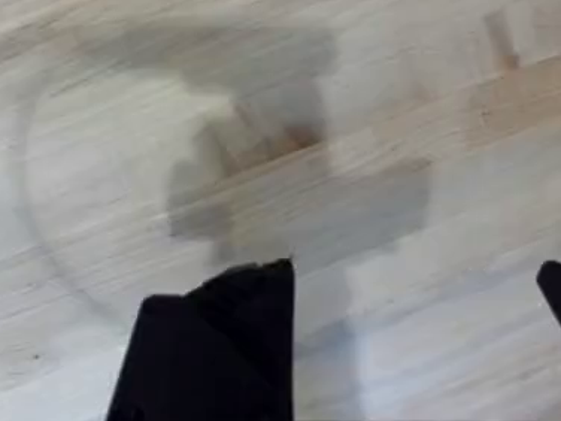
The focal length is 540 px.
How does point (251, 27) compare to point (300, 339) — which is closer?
point (251, 27)

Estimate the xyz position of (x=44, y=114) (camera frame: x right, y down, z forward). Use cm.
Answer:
(-15.8, -6.4, 37.1)

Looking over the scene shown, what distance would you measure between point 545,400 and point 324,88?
1.090ft

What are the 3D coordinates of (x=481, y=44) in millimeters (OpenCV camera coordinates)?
(148, -123, 404)

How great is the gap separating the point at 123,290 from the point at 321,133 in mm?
186

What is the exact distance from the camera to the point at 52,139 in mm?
374

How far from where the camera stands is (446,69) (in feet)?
1.32

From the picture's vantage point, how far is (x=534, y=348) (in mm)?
455

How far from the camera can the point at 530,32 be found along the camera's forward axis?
1.336ft

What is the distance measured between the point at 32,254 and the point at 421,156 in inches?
11.53

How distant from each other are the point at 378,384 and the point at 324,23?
28.5cm

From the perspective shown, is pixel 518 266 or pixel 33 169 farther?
pixel 518 266

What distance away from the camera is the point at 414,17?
394mm

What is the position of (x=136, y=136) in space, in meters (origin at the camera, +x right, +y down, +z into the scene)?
(-0.100, -0.051, 0.383)

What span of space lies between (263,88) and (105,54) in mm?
108

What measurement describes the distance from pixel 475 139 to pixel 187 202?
0.22 metres

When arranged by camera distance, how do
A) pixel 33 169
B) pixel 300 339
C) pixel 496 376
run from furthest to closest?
pixel 496 376 → pixel 300 339 → pixel 33 169

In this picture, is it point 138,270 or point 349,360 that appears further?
point 349,360

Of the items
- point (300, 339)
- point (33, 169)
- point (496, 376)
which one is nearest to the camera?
point (33, 169)

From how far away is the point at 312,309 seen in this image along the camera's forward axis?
16.64 inches

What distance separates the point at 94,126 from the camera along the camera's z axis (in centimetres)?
37.8

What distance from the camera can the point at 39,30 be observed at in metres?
0.36

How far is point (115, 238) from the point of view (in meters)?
0.39
